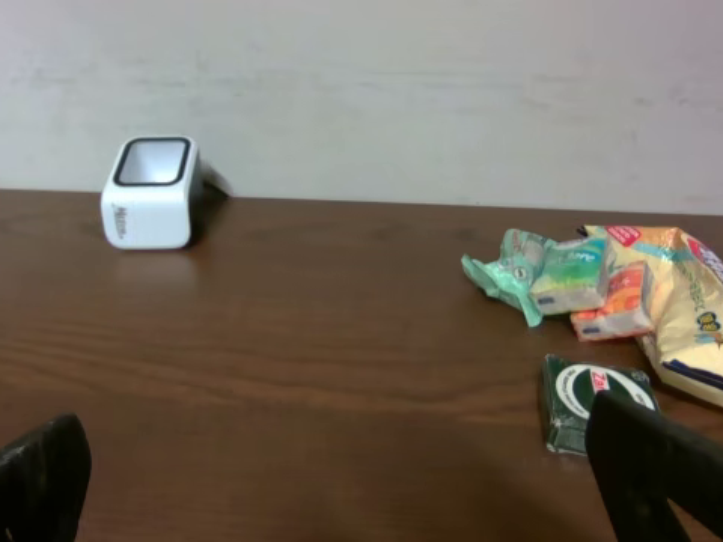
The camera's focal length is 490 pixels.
Operator: Would you say the spot at [264, 226] lies more than 95 cm from where the camera is?
a) No
b) Yes
Robot: a
Operator: Please tell me whether the spot at [336, 383] or the spot at [112, 223] is farther from the camera.
a) the spot at [336, 383]
b) the spot at [112, 223]
Robot: b
Operator: Along the viewing direction, how far away is the spot at [485, 249]?
a) 52.6 cm
b) 97.3 cm
c) 180.1 cm
Robot: a
